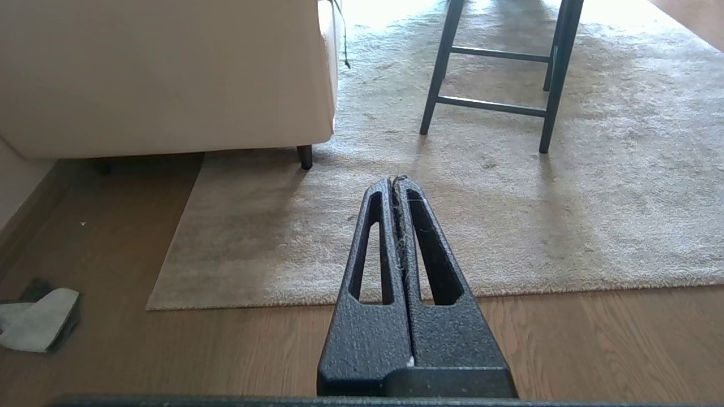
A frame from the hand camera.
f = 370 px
(1) The spot at (309, 132) nearer to the lens than the spot at (302, 382)?
[A] No [B] Yes
Solution: A
(2) Now determine: the spot at (620, 45) or the rug seen at (509, 214), which is farther from the camera?
[A] the spot at (620, 45) [B] the rug seen at (509, 214)
Solution: A
(3) The spot at (639, 186) or the spot at (546, 59): which one is farther away from the camera?
[A] the spot at (639, 186) [B] the spot at (546, 59)
Solution: B
(4) Is the spot at (264, 238) located more distant from the camera compared to the spot at (602, 21)?
[A] No [B] Yes
Solution: A
